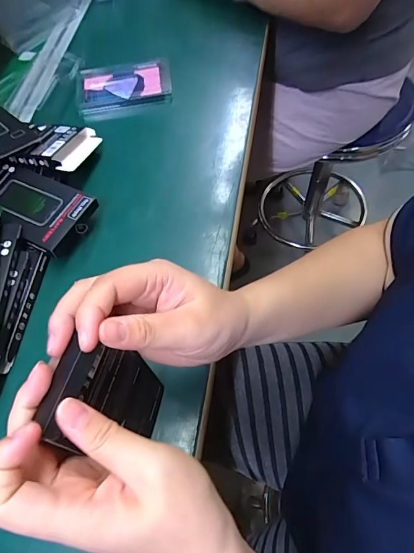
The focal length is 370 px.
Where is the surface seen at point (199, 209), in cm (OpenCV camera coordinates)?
(-1.2, -6.8, 41.7)

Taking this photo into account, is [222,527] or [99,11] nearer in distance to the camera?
[222,527]

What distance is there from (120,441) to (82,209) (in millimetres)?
280

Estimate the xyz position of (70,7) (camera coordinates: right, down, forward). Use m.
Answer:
(-0.228, -0.429, 0.643)

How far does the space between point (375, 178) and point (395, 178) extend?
0.215 feet

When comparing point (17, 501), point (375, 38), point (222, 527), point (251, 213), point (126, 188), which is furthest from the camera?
point (251, 213)

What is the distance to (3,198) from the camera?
1.309 ft

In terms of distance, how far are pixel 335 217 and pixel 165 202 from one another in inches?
33.32

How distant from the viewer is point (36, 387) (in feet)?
0.587

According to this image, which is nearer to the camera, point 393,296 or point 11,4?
point 393,296

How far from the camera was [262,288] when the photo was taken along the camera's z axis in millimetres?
292

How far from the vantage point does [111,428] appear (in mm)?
178

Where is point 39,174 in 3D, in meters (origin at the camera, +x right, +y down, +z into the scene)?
(-0.194, -0.112, 0.421)

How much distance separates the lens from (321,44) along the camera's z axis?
2.101 ft

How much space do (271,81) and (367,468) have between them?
0.699 meters

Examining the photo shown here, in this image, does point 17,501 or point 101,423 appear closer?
point 17,501

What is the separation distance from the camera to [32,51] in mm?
602

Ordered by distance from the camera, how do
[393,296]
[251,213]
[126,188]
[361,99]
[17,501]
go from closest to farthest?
[17,501] → [393,296] → [126,188] → [361,99] → [251,213]

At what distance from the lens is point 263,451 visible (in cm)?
45.4

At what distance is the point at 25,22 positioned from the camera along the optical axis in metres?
0.615

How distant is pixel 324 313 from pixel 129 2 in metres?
0.659

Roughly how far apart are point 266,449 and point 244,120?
0.410m

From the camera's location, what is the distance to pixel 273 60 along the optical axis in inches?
27.91
